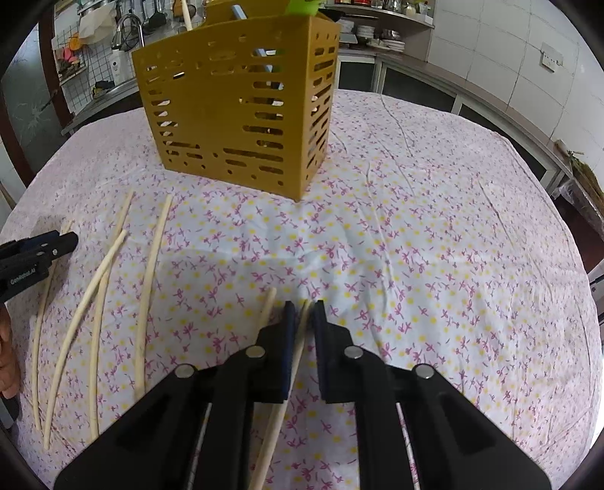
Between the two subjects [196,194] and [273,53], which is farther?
[196,194]

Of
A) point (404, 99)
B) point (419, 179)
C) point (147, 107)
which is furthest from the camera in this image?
point (404, 99)

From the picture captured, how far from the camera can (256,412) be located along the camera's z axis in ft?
0.31

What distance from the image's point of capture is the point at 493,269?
138 mm

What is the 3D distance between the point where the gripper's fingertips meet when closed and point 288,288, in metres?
0.02

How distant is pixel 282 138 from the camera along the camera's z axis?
0.14 m

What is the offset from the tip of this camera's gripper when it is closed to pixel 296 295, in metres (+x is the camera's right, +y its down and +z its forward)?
(-0.005, -0.009, 0.001)

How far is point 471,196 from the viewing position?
188 mm

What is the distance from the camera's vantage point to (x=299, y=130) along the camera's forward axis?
0.13m

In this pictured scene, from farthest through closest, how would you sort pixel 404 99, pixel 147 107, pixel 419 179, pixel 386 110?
pixel 404 99 > pixel 386 110 > pixel 419 179 > pixel 147 107

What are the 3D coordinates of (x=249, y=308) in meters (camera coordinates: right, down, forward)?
(-0.030, 0.034, 0.125)

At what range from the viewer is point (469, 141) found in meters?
0.27

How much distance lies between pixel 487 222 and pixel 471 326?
11.3cm

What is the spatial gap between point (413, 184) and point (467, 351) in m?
0.15

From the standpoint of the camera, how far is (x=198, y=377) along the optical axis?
6.4 centimetres

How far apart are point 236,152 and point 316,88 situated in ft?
0.25

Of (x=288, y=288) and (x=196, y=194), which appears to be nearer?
(x=288, y=288)

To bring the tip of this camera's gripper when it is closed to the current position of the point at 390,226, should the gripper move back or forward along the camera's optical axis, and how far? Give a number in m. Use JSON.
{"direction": "forward", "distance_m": 0.031}

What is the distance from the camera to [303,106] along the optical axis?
11.6cm

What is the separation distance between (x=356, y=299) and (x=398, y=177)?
12.8 cm

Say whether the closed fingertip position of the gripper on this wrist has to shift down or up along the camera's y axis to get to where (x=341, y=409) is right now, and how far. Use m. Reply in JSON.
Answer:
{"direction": "down", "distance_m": 0.044}

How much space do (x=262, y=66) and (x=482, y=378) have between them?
0.750ft

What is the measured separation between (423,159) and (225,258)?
0.728 feet

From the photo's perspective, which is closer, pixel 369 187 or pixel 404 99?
pixel 369 187

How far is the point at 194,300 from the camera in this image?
0.12 metres

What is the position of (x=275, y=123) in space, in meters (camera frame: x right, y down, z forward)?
(-0.017, -0.078, 0.130)

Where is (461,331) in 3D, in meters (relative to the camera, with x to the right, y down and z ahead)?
(0.100, 0.053, 0.114)
